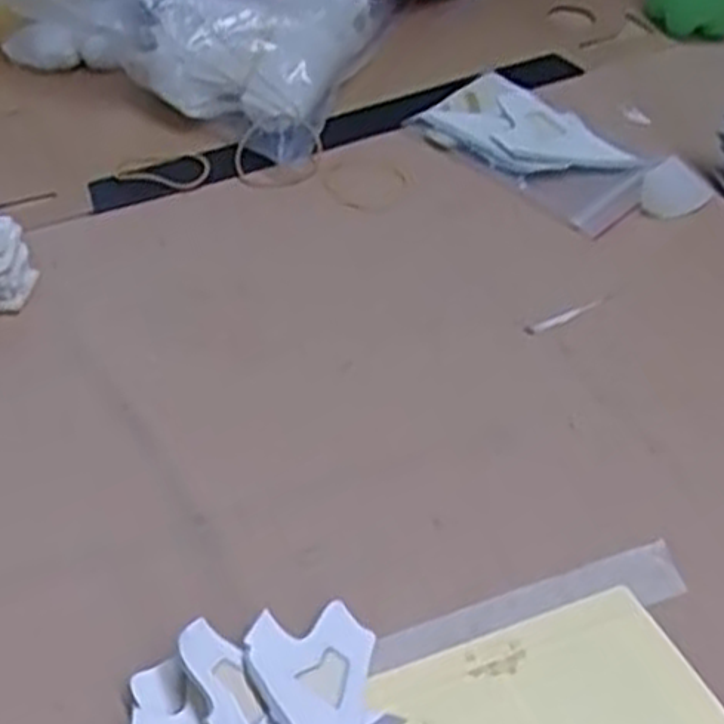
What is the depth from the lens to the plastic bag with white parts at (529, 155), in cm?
58.5
